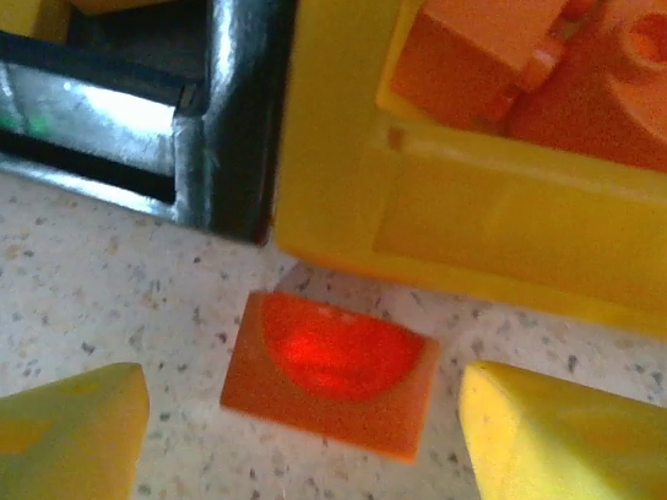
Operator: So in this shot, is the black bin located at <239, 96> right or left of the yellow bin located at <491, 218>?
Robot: Left.
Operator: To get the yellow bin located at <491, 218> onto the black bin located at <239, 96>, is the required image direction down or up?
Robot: Up.
